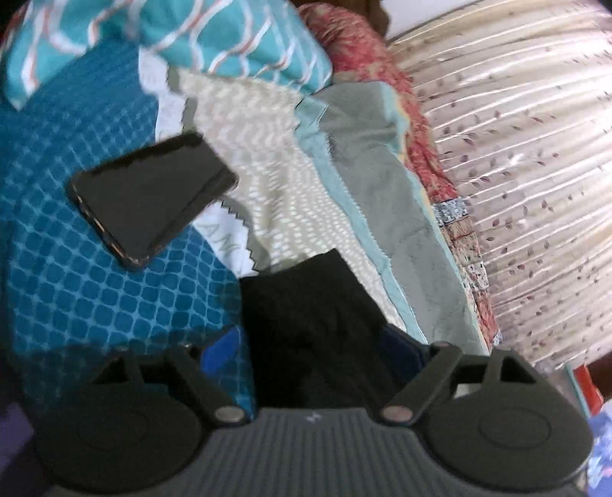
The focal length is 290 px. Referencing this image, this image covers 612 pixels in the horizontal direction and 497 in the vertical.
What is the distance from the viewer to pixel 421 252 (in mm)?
688

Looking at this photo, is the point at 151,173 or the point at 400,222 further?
the point at 400,222

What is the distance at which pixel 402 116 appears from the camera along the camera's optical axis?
702 millimetres

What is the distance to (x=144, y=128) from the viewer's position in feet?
0.59

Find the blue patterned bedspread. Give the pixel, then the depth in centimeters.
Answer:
(77, 267), 10.8 centimeters

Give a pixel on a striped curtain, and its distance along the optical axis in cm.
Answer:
[527, 172], 105.8 cm

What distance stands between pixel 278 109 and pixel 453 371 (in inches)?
18.65

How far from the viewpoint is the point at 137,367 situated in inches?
3.07

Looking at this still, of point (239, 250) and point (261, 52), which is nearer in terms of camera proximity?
point (239, 250)

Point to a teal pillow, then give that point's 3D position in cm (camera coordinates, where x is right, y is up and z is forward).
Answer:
(229,34), at (-10.8, 29.5, 26.7)

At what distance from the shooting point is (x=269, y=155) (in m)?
0.34

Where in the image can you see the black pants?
[306, 317]

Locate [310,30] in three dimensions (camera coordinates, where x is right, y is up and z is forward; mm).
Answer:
(-8, 586, 540)

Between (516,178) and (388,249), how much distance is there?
1.04 meters

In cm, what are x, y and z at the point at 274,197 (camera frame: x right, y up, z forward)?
(-4.3, 7.3, 30.4)

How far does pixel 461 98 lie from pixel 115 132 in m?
1.47

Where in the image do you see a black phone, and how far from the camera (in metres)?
(152,195), 0.166 metres

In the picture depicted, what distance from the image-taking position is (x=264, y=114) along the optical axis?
380 millimetres

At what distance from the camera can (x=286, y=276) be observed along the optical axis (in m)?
0.20

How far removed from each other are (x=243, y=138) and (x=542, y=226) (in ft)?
4.91

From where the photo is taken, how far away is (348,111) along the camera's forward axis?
603 mm

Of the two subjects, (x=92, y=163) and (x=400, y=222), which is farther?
(x=400, y=222)
